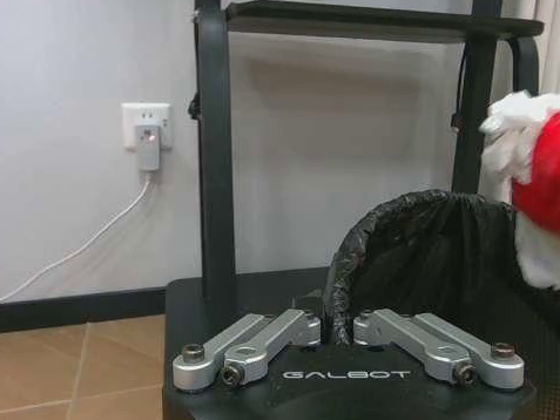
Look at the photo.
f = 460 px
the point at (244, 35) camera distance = 34.5 inches.
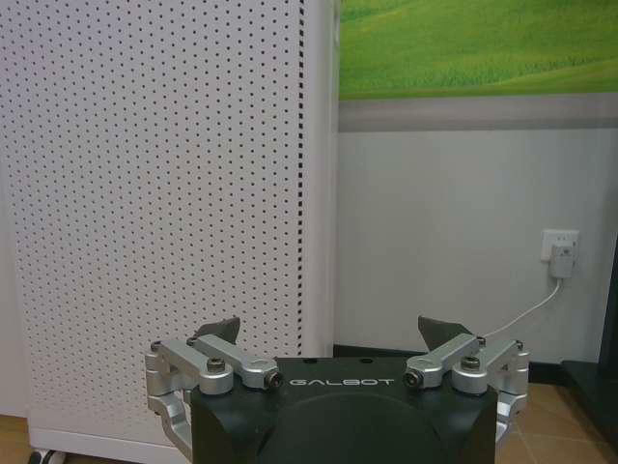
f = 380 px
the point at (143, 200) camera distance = 23.6 inches.
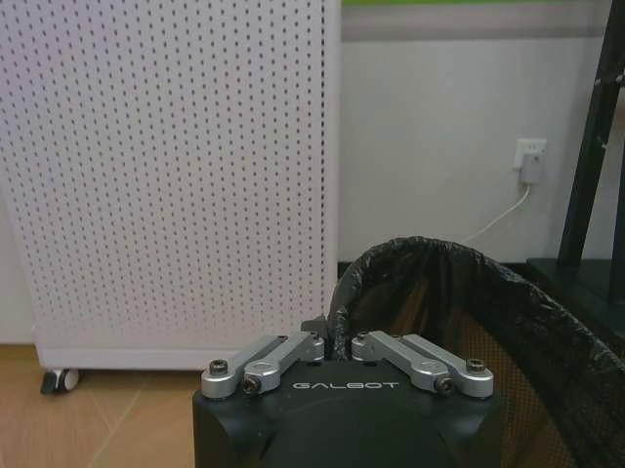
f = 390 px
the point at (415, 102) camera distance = 41.9 inches.
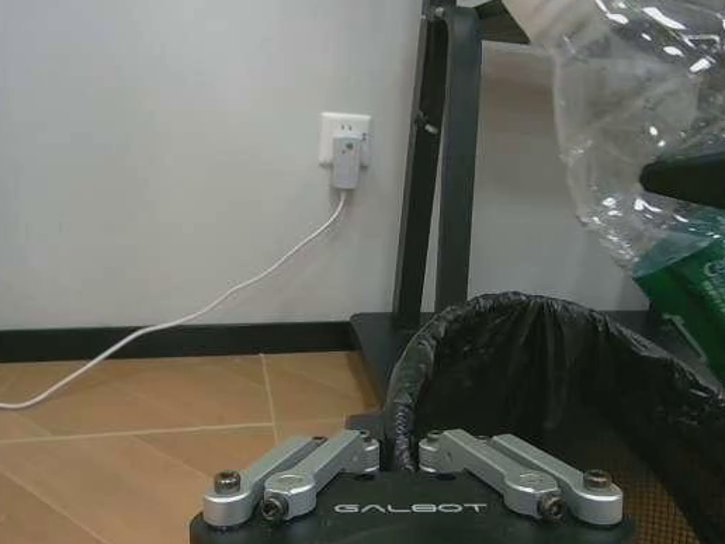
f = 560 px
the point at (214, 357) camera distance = 39.6 inches.
